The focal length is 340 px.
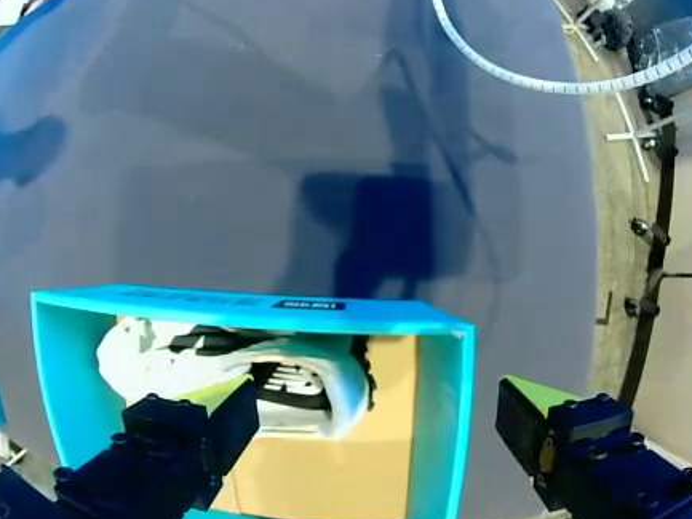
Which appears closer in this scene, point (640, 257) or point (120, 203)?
point (120, 203)

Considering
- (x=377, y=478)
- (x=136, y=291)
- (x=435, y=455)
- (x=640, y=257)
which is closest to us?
(x=435, y=455)

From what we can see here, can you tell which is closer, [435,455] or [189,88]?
[435,455]

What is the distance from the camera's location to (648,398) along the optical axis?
0.896m

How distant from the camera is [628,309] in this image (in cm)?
110.1

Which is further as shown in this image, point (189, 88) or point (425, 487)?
point (189, 88)

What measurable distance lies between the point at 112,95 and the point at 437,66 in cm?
44.5

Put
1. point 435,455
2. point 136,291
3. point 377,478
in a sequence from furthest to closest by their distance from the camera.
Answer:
1. point 377,478
2. point 136,291
3. point 435,455

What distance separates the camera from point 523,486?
33.4 cm

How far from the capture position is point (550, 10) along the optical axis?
355 mm

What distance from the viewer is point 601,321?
112.4 cm

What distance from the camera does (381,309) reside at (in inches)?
9.94

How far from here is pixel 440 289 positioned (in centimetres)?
34.3

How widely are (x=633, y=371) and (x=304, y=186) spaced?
64.61 inches

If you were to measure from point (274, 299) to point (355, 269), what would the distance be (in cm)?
9.5

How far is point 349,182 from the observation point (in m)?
0.347

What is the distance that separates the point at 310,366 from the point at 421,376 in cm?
12.7

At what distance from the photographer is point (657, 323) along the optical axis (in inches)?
38.36

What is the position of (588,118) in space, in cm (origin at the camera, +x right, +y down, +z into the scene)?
(107.9, -63.9, 113.7)

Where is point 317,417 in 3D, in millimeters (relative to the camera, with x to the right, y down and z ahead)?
(-28, 143, 283)

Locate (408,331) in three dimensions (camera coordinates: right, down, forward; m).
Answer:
(0.038, 0.045, 0.204)

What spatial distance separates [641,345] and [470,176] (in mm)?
1475

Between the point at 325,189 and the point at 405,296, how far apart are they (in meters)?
0.138
